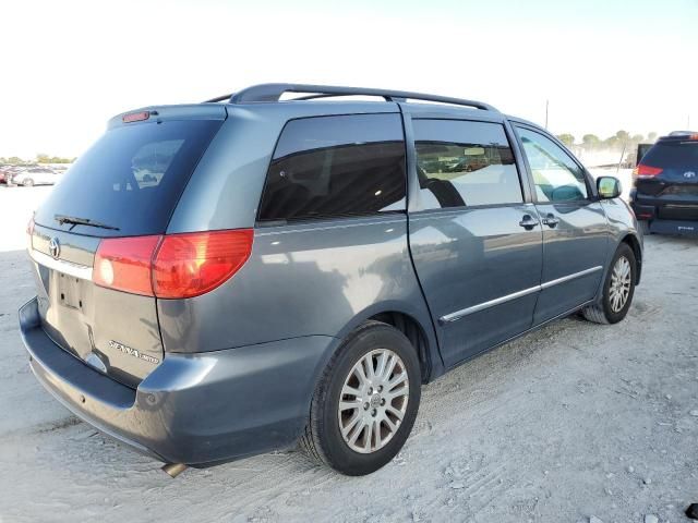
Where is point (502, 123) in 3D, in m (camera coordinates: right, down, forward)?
(1.00, -0.90, 3.48)

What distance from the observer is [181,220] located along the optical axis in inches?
76.7

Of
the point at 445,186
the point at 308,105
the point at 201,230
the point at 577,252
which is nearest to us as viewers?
the point at 201,230

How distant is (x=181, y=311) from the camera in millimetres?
1925

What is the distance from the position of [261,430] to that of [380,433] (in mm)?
670

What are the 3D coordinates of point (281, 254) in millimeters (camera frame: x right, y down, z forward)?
(-263, -28, 2102)

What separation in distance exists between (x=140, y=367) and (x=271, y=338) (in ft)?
1.70

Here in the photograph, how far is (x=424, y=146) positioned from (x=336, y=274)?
3.28ft

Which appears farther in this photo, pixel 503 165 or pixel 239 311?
pixel 503 165

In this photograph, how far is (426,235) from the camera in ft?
8.75

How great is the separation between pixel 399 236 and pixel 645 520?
157cm

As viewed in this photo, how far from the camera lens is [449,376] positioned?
3670mm

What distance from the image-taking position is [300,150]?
2.30 metres

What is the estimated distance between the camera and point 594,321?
4.62m

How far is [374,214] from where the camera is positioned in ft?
8.20

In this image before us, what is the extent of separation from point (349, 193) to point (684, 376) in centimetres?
270

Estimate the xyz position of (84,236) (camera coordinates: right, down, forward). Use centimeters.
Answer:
(-108, -10, 218)

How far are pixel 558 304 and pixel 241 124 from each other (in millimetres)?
2738

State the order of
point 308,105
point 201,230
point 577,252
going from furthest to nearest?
point 577,252 → point 308,105 → point 201,230

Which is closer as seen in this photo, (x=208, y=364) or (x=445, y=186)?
(x=208, y=364)

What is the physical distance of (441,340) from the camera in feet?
9.36

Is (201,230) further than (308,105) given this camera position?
No

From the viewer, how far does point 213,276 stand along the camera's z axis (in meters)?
1.96
